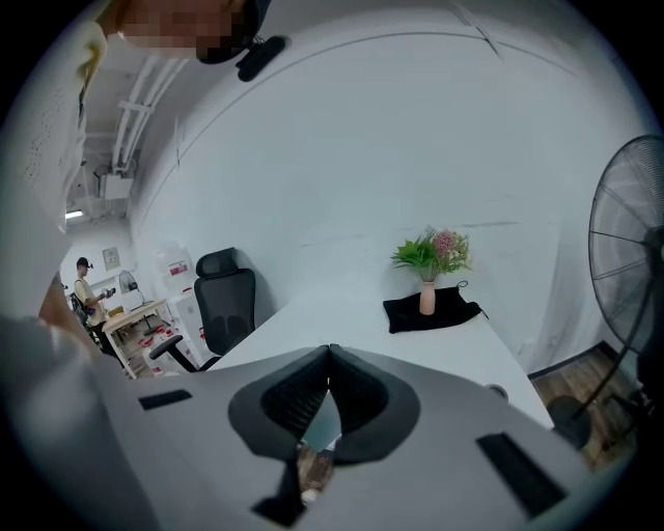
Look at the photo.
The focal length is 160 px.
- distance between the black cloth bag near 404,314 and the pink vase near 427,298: 10.6 cm.
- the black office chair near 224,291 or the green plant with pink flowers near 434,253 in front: The green plant with pink flowers.
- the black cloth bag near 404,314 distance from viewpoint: 52.4 cm.
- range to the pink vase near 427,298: 51.0 cm.
